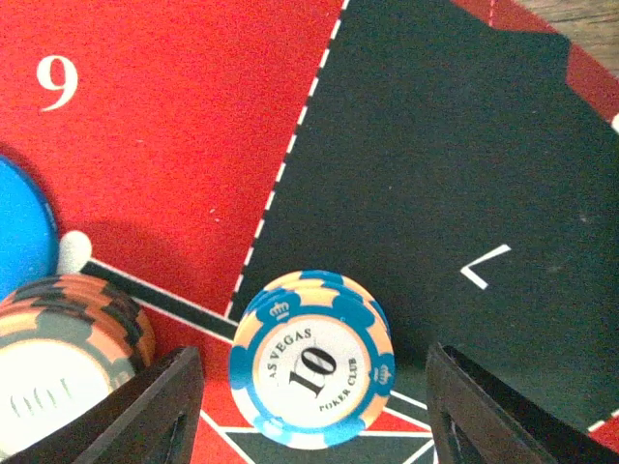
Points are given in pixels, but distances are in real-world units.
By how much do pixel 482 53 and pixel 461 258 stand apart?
5.2 centimetres

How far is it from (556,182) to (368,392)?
2.87 inches

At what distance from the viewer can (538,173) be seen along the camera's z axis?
98 millimetres

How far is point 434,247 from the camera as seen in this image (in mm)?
98

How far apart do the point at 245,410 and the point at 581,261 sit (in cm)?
9.6

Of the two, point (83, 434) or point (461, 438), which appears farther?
point (461, 438)

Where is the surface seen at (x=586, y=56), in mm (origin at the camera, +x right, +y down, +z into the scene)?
(71, -45, 96)

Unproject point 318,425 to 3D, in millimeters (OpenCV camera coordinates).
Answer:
(3, 47, 91)

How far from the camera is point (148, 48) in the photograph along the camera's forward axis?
9.1 cm

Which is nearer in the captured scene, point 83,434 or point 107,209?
point 83,434

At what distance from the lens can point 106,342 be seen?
0.259 ft

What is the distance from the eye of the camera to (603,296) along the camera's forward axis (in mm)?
101

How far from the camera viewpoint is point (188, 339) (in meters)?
0.098

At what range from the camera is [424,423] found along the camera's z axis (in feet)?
0.335

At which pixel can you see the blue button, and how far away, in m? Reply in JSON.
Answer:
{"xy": [17, 237], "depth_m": 0.091}

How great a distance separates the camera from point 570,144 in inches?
3.83

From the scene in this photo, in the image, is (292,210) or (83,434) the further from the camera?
(292,210)

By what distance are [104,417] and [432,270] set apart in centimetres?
7.8
